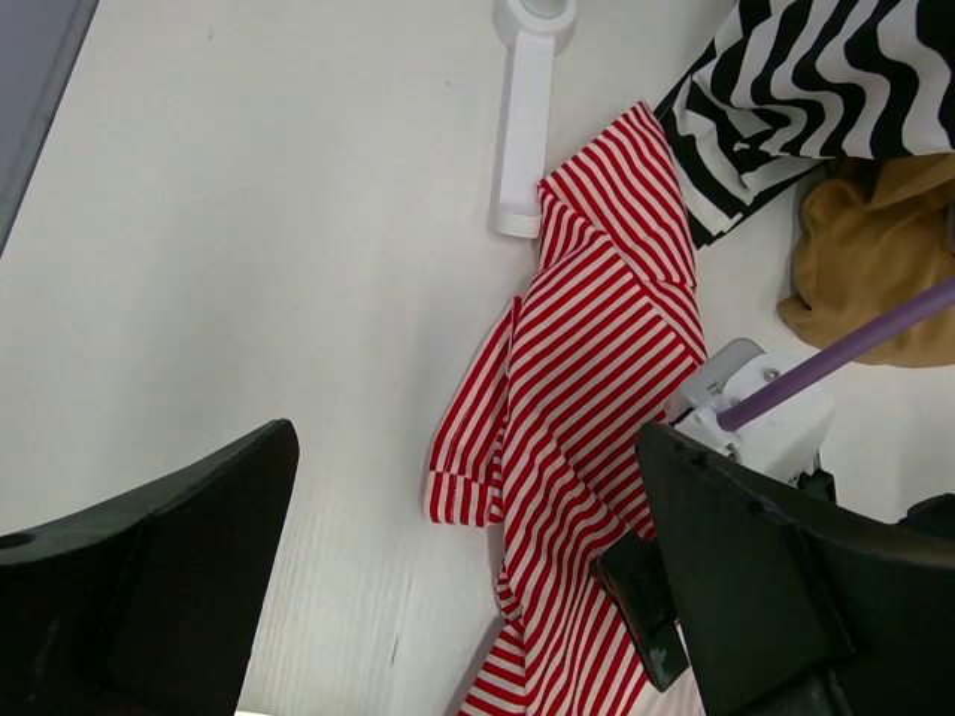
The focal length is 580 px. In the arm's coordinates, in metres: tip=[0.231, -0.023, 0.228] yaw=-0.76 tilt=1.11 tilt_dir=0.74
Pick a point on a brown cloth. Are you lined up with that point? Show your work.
Brown cloth: pixel (873, 246)
Going straight down, the gripper lands at: (427, 478)
Offset right in the image: about 0.314 m
Offset up in the image: about 0.167 m
Image right, in the arm's axes = (cos(yaw), sin(yaw)) = (cos(-0.76), sin(-0.76)) = (0.725, -0.689)
Image up, in the arm's axes = (-sin(yaw), cos(yaw)) = (0.689, 0.725)
Move = offset right * image right + offset up * image up = 0.314 * (0.725, -0.689) + 0.167 * (0.689, 0.725) = (0.343, -0.095) m
Target = tip + move = (0.231, -0.023) + (0.343, -0.095) = (0.574, -0.118) m
Distance to move = sqrt(0.343^2 + (-0.095)^2) = 0.356 m
Lined up (within 0.02 m)? 0.356 >= 0.02, so no
